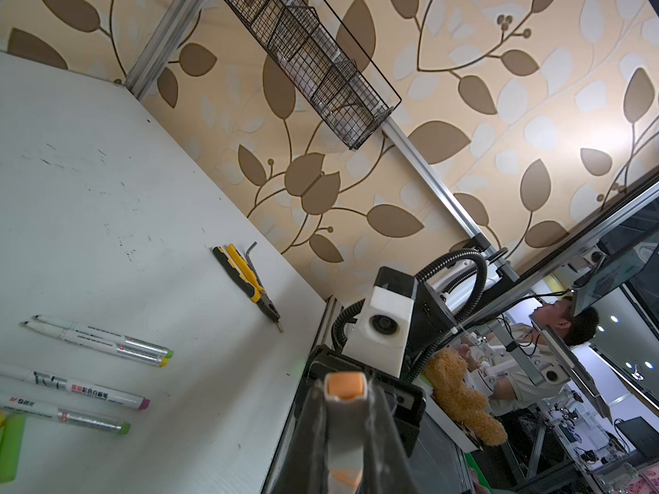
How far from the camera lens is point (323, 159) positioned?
2.376 feet

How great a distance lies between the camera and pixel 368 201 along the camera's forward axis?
731 mm

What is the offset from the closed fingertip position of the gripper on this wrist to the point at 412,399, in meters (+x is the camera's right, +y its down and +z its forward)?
(0.063, 0.064, 0.125)

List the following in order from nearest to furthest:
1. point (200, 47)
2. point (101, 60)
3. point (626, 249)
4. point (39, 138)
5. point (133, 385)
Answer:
point (133, 385) < point (39, 138) < point (626, 249) < point (101, 60) < point (200, 47)

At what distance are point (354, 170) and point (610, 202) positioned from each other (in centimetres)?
62.1

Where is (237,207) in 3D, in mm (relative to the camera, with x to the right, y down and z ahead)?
(-235, -95, 726)

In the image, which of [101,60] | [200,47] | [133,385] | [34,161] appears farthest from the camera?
[200,47]

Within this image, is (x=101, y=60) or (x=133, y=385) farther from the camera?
(x=101, y=60)

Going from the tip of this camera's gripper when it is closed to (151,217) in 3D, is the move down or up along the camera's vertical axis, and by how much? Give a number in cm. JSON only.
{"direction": "up", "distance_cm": 9.7}

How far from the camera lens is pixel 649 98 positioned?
21.78 inches

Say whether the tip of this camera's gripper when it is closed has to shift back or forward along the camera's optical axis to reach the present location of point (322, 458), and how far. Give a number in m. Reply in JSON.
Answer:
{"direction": "back", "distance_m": 0.031}

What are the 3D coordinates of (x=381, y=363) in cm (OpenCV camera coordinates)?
(4.4, 9.0, 22.6)

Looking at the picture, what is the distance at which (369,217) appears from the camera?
0.741 m

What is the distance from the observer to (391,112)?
613 mm

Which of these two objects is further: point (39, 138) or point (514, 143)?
point (514, 143)

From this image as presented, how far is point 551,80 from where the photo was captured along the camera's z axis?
0.580 m

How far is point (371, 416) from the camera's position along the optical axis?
0.240 ft

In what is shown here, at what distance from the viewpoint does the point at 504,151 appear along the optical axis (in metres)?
0.633

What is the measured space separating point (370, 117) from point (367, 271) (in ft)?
1.235

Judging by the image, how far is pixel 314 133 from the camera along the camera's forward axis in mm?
711

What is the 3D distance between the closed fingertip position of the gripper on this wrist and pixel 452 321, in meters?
0.211

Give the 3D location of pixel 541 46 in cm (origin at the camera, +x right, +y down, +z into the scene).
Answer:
(46.2, -40.8, 56.8)

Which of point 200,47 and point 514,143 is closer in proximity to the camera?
point 514,143

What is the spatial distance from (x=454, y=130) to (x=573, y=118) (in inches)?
10.12

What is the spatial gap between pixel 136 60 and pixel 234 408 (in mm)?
783

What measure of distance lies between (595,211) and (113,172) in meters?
1.022

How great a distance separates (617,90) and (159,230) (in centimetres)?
96.2
